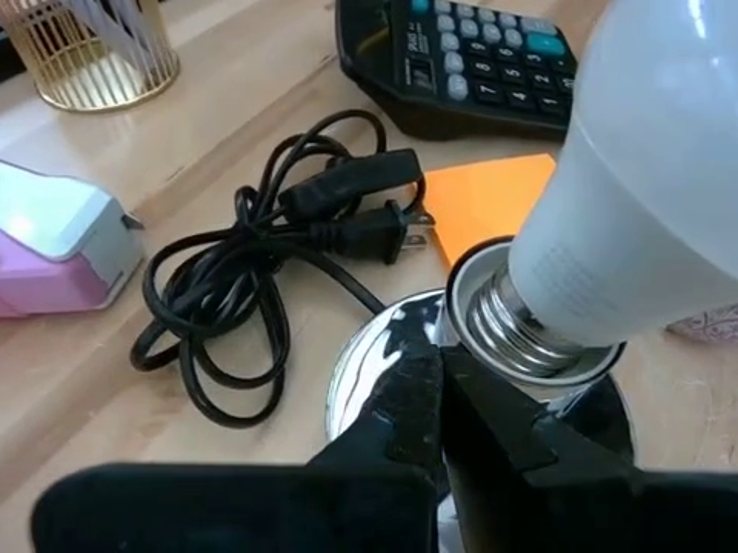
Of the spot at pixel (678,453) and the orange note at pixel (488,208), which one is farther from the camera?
The orange note at pixel (488,208).
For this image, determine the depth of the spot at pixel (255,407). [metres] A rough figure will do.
About 0.17 metres.
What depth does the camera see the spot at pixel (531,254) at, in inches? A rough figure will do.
About 4 inches.
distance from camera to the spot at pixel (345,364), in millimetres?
About 174 millimetres.
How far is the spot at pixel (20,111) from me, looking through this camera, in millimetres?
About 264 millimetres.
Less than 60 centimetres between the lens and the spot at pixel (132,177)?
Yes.
